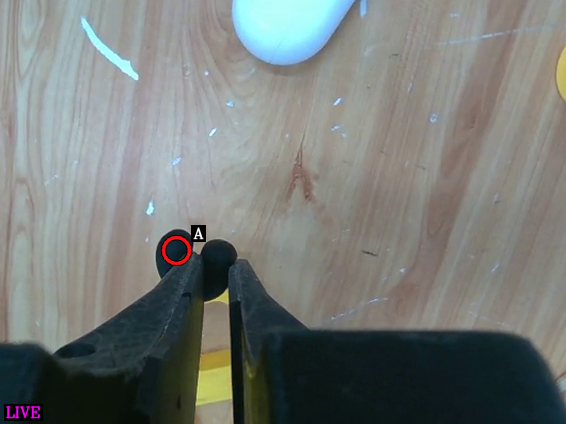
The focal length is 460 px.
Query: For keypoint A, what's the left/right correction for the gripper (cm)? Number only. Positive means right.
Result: -1.3
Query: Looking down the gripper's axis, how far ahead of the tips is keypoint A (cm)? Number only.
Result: 0.8
